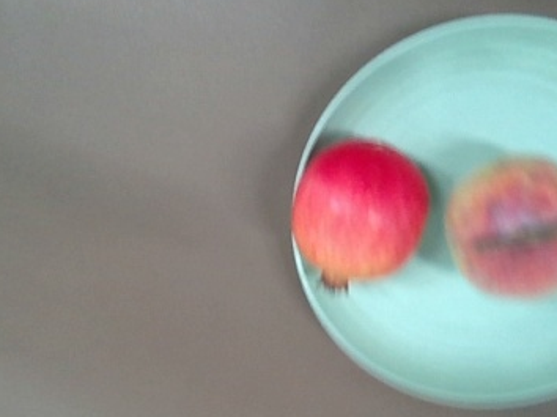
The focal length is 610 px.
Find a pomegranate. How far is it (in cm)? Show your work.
Pixel: (359, 206)
Opposite edges: (296, 241), (423, 178)
Size in the image = √((423 − 296)² + (241 − 178)²) = 142 px
Actual size ≈ 7.7 cm
Distance = focal length × actual size ÷ size in the image = 610 × 7.7 ÷ 142 = 33.1 cm
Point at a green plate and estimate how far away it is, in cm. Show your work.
Pixel: (471, 92)
Opposite edges: (493, 406), (508, 14)
Size in the image = √((508 − 493)² + (406 − 14)²) = 392 px
Actual size ≈ 23.1 cm
Distance = focal length × actual size ÷ size in the image = 610 × 23.1 ÷ 392 = 35.9 cm
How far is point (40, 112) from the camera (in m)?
0.408
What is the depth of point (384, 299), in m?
0.394
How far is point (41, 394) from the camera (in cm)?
47.1
